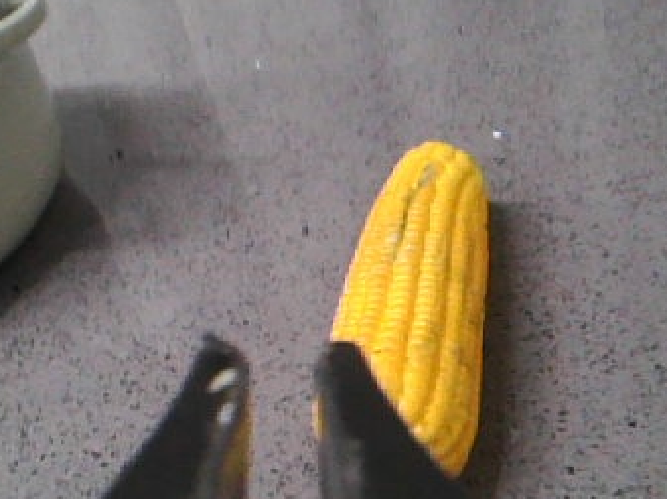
left shift needed to align gripper with the bright yellow corn cob? -> no
What distance along the pointing axis separates the jaws from the bright yellow corn cob? -> Roughly 16.5cm ahead of the tips.
